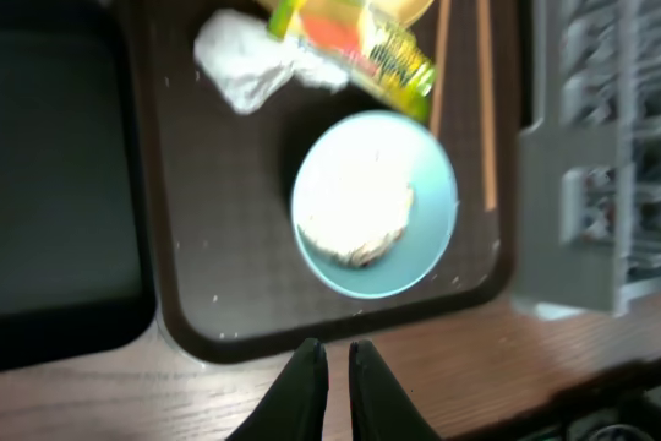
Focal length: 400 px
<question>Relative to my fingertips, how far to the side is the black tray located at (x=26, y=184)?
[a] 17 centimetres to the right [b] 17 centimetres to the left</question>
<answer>[b] 17 centimetres to the left</answer>
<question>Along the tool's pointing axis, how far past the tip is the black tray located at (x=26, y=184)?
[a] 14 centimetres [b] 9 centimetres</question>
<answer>[a] 14 centimetres</answer>
